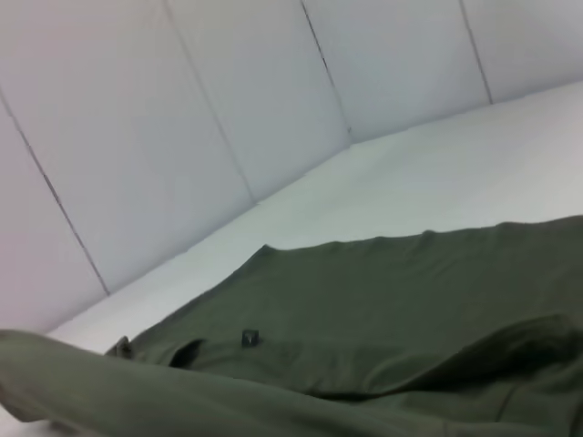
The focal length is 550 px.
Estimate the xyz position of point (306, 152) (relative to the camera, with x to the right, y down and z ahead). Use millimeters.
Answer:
(24, -169, 1355)

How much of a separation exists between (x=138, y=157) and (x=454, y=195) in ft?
2.005

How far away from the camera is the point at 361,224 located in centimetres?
74.9

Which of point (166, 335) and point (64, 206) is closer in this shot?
point (166, 335)

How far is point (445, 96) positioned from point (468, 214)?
68.0cm

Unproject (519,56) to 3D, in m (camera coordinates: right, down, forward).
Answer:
(0.434, -0.320, 1.085)

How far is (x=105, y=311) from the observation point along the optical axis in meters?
0.882

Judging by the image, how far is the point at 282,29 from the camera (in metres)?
1.324

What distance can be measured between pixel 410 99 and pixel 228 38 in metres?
0.437

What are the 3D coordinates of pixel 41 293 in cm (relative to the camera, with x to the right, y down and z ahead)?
(-41.8, 11.9, 91.3)

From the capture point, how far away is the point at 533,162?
0.699 meters

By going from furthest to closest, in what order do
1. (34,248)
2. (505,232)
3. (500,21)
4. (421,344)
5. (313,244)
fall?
(500,21), (34,248), (313,244), (505,232), (421,344)

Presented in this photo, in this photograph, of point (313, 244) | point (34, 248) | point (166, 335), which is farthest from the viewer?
point (34, 248)

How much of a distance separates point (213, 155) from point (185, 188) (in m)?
0.101

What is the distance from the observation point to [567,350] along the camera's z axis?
12.70 inches

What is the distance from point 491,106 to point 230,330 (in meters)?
0.829

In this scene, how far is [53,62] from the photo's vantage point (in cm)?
94.9

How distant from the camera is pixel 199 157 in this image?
1140 mm

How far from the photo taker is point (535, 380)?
0.311 m

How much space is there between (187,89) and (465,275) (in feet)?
2.684

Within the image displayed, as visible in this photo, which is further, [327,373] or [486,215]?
[486,215]

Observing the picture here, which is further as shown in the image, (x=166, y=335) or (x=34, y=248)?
(x=34, y=248)

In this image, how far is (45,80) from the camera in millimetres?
938
